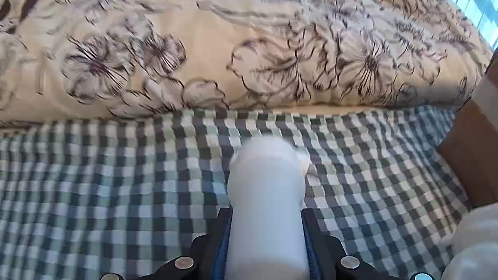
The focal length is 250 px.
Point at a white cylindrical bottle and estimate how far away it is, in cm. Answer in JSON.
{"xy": [266, 267], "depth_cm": 7.7}
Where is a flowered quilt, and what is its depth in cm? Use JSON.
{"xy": [119, 7], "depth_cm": 21.2}
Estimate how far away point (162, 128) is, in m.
0.20
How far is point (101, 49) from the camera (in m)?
0.18
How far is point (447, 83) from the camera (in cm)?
28.2
